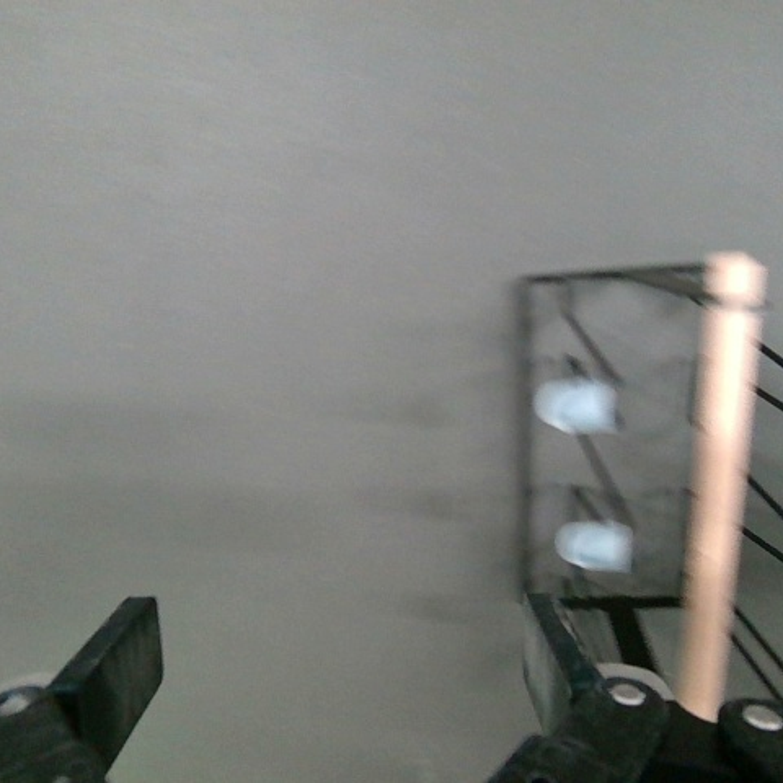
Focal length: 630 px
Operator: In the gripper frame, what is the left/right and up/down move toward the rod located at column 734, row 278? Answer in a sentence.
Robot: The alignment correction needed for the rod located at column 734, row 278 in the end effector's frame is 140 mm right and 100 mm up.
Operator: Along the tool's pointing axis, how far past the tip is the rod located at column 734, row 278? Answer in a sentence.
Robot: Measured along the approach axis, the fingertips are short of the rod located at column 734, row 278 by 76 mm.
